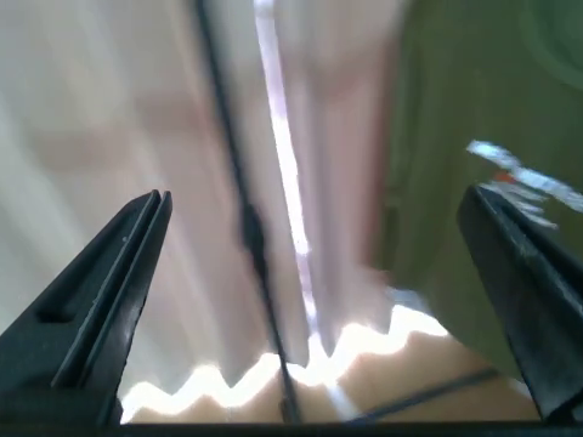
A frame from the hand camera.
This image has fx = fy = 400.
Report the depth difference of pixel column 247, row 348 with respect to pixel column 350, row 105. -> 0.370 m.
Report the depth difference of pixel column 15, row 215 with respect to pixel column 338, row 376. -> -0.444 m.
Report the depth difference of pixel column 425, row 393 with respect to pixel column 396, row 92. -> 0.361 m.
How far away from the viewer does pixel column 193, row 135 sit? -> 0.654 m.
